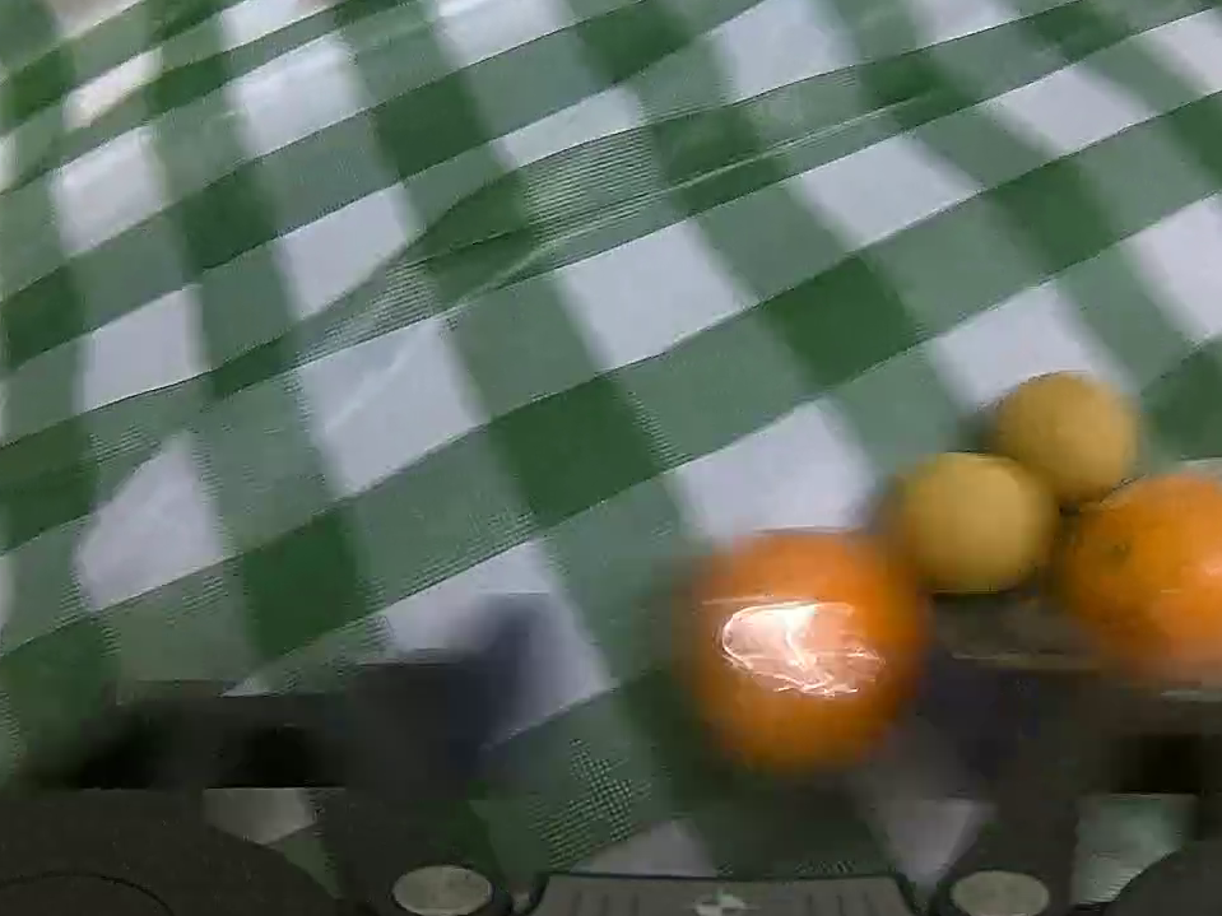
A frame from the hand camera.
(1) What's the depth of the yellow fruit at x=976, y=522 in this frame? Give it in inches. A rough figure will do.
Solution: 6 inches
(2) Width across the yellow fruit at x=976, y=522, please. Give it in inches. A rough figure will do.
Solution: 1 inch
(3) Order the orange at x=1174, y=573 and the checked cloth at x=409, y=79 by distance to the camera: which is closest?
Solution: the orange
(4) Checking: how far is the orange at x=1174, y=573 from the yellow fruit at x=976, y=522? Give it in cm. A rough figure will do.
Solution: 3 centimetres
